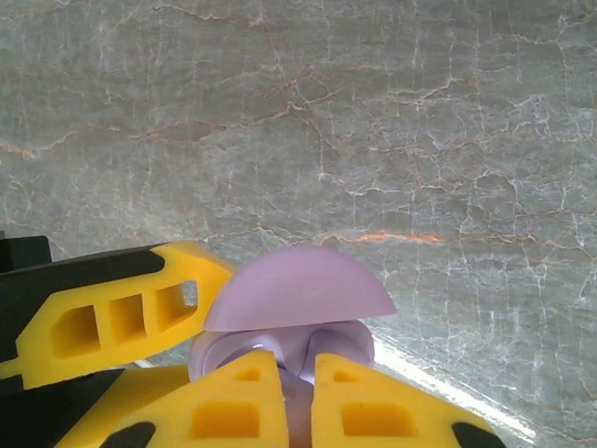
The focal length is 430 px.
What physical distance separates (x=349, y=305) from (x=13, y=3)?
475 mm

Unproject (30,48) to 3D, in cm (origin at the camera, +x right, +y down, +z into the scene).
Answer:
(-25.3, -16.5, 39.9)

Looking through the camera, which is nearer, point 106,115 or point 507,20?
point 507,20

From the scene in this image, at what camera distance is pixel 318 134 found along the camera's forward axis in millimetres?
292

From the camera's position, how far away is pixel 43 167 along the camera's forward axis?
16.02 inches

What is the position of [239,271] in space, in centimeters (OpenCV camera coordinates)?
(-1.3, 1.0, 9.6)

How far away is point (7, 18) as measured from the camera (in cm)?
40.8

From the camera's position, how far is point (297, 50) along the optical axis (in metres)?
0.292

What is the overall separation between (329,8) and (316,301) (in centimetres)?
24.5

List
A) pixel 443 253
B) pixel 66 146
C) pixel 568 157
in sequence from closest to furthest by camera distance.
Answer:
pixel 568 157
pixel 443 253
pixel 66 146

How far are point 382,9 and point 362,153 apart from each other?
9.1 centimetres

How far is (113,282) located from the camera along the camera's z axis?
10.1cm

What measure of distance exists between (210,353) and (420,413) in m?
0.052

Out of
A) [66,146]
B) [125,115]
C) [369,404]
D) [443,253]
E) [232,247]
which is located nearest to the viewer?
[369,404]

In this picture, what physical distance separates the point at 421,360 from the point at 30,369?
23.8 cm

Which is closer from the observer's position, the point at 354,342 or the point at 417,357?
the point at 354,342

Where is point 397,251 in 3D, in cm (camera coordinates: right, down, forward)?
(6.4, 1.8, 27.8)

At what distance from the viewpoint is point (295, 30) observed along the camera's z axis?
29.1cm

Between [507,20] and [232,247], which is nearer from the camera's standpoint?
[507,20]

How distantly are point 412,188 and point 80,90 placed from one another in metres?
0.303

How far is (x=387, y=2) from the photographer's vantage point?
26.5 centimetres

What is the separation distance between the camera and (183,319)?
0.354ft

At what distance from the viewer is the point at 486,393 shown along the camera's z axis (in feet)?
0.868
